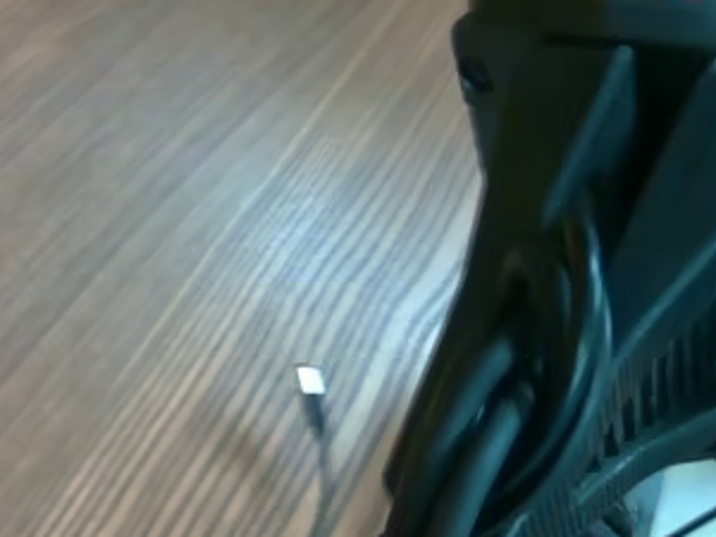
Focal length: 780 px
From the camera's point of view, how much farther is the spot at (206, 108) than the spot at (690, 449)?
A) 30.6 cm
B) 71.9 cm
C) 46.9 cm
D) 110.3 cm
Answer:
A) 30.6 cm
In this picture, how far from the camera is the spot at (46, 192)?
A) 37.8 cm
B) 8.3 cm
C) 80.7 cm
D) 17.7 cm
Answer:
A) 37.8 cm
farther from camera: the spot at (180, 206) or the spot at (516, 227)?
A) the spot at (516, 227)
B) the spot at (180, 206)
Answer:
B) the spot at (180, 206)
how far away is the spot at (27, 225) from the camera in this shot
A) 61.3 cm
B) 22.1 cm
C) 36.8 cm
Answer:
C) 36.8 cm
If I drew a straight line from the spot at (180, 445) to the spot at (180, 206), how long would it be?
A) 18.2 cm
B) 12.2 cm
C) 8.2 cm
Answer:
B) 12.2 cm
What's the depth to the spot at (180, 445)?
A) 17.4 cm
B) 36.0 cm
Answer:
B) 36.0 cm
